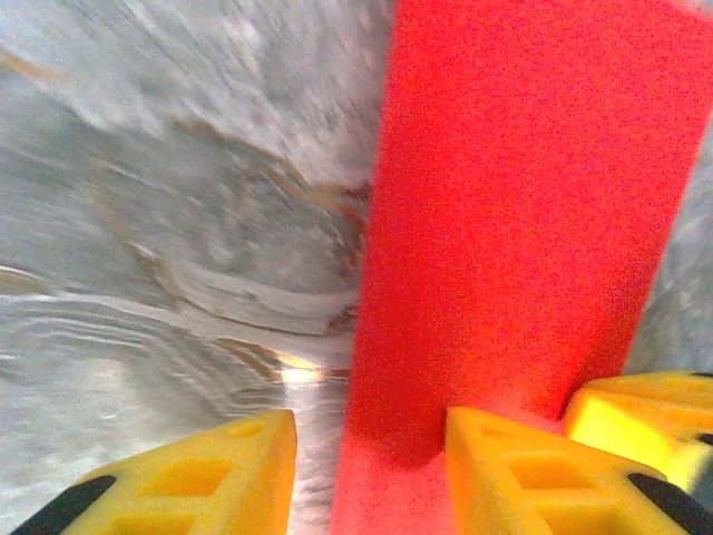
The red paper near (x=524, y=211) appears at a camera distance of 101 millimeters.
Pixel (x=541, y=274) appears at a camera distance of 108 millimeters.
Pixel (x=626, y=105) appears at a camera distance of 101 millimeters.
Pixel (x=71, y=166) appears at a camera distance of 73 millimeters.
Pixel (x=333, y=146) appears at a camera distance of 85 millimeters.
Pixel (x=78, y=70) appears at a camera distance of 69 millimeters.
